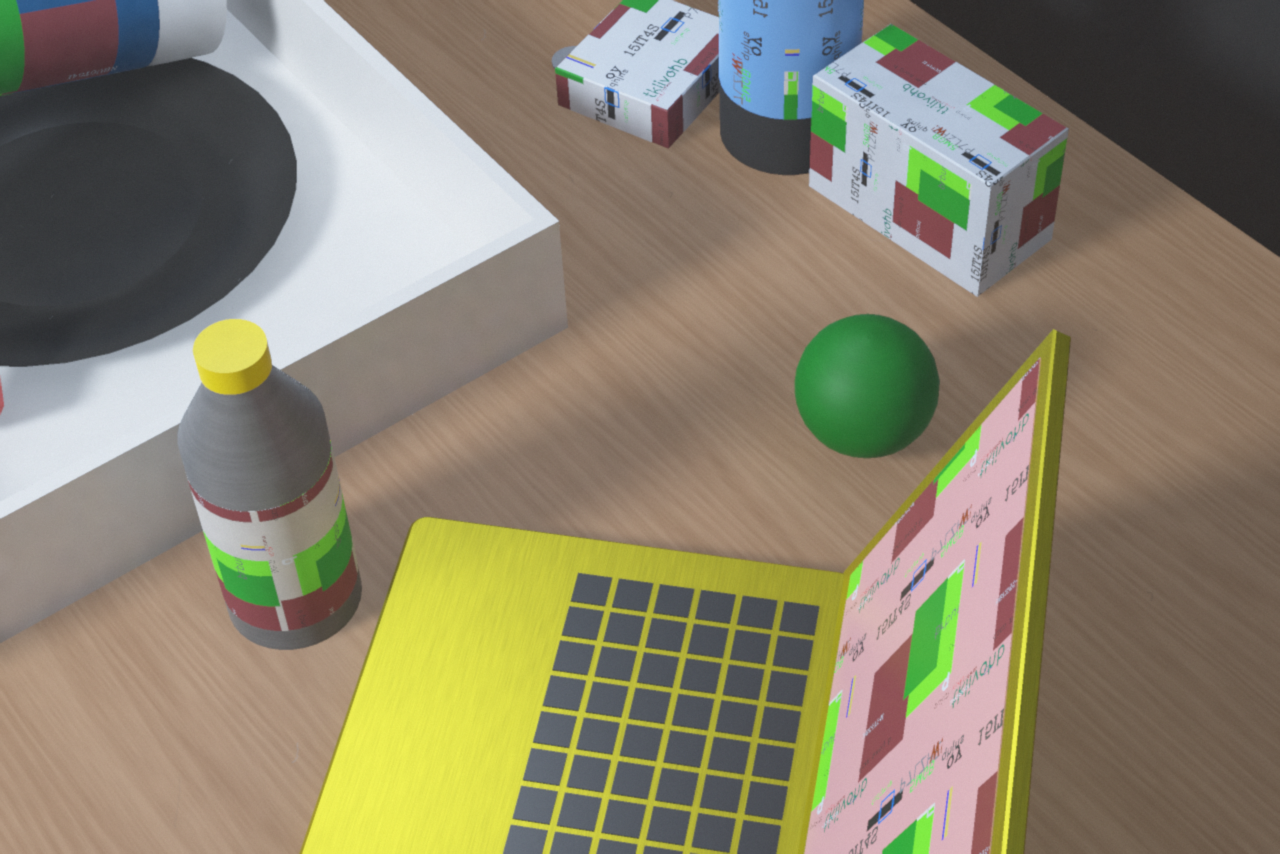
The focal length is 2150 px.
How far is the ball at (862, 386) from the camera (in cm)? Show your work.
Real size ≈ 6.7 cm
Edge pixels: (796, 403), (936, 369)
Size in pixels = √((936 − 796)² + (403 − 369)²) = 144 px
Depth = focal length × real size / size in pixels = 2150 × 6.7 / 144 = 100.0 cm
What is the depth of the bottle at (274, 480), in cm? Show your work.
Real size ≈ 6.1 cm
Edge pixels: (195, 504), (335, 463)
Size in pixels = √((335 − 195)² + (504 − 463)²) = 146 px
Depth = focal length × real size / size in pixels = 2150 × 6.1 / 146 = 89.8 cm
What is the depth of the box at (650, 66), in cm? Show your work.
Real size ≈ 8.1 cm
Edge pixels: (584, 40), (718, 93)
Size in pixels = √((718 − 584)² + (93 − 40)²) = 144 px
Depth = focal length × real size / size in pixels = 2150 × 8.1 / 144 = 120.9 cm
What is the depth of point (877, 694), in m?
0.864
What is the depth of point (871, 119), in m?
1.087
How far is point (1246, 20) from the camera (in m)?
1.244
